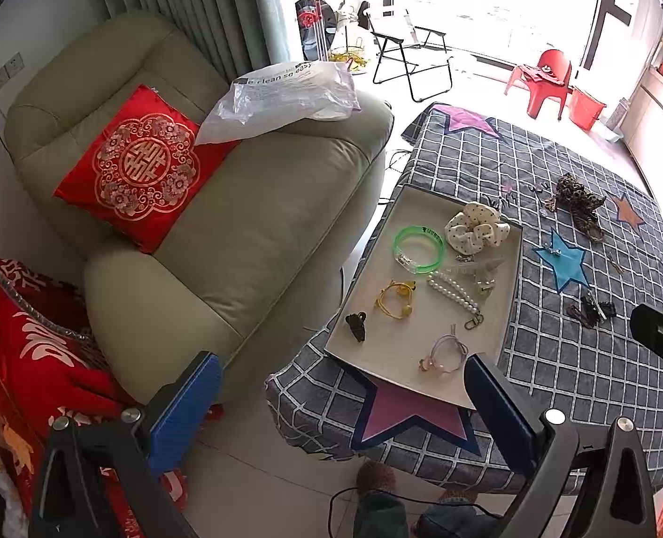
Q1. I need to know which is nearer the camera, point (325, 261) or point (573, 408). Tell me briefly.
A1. I'd say point (573, 408).

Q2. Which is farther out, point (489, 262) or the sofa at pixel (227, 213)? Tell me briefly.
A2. the sofa at pixel (227, 213)

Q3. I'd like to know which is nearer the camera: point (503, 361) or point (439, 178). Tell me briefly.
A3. Point (503, 361), I think.

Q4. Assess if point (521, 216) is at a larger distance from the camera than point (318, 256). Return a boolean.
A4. false

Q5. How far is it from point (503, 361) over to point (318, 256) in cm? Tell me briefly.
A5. It's about 48.4 cm.

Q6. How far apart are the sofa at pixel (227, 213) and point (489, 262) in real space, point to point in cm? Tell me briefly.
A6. 54.9 cm or so.

